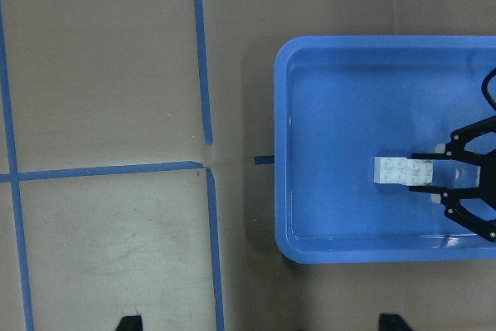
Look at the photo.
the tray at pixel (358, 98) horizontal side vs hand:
right
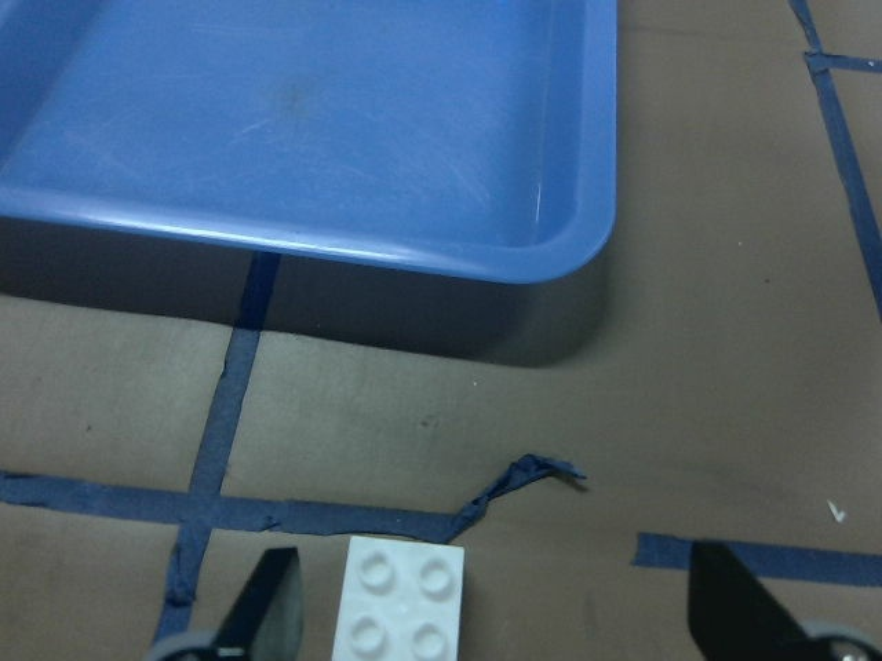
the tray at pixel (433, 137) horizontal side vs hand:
left
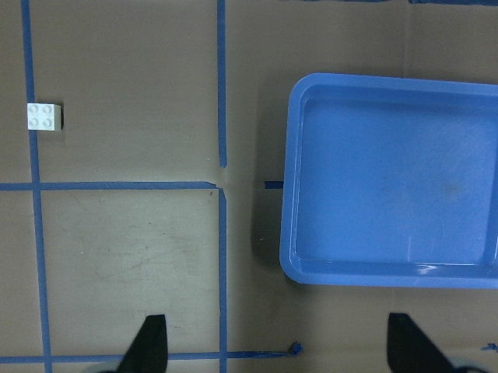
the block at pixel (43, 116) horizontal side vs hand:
left
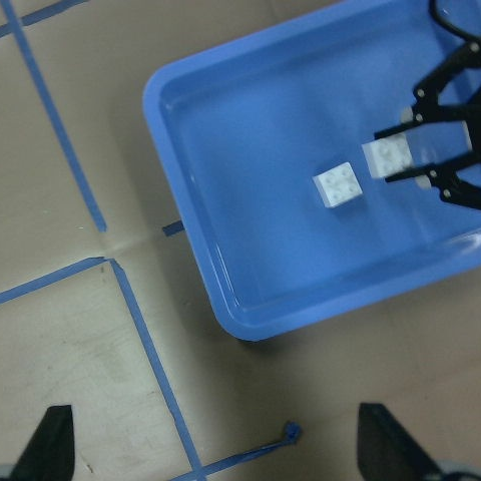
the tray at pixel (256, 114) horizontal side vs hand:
right
